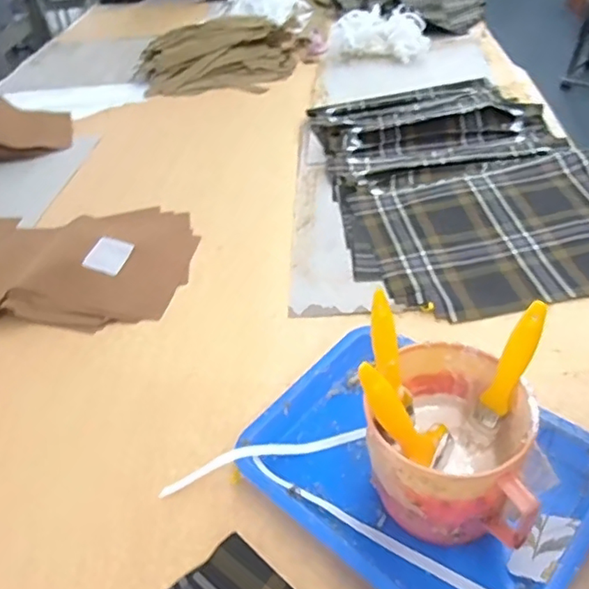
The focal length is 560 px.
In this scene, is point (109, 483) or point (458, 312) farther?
point (458, 312)

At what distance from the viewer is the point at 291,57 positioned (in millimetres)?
1316

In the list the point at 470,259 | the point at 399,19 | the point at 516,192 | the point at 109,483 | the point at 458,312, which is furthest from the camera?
the point at 399,19

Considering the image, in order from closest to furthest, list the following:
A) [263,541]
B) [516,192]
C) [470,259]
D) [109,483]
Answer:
[263,541] → [109,483] → [470,259] → [516,192]

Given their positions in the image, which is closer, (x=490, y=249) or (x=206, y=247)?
(x=490, y=249)

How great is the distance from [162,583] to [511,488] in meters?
0.290

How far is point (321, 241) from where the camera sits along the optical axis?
0.794 meters

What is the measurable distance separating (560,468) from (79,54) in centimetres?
152.2

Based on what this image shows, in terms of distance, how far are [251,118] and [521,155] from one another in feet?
1.715

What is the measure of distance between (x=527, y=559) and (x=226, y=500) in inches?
10.09

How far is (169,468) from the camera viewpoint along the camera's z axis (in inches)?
21.36

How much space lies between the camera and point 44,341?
0.680m

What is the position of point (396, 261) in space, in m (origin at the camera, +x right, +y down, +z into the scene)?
(0.134, -0.043, 0.730)

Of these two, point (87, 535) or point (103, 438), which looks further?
point (103, 438)

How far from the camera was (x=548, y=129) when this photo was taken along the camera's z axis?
0.928 meters

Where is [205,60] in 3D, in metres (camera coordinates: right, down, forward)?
(-0.201, -0.532, 1.257)

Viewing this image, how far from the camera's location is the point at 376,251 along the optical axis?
2.463ft

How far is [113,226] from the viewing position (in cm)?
85.8

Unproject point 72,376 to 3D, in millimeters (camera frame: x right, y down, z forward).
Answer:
(-252, 93, 632)

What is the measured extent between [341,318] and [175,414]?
0.220 m

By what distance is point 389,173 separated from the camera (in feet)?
2.823

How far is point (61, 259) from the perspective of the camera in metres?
0.763

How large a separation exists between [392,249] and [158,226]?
14.23 inches
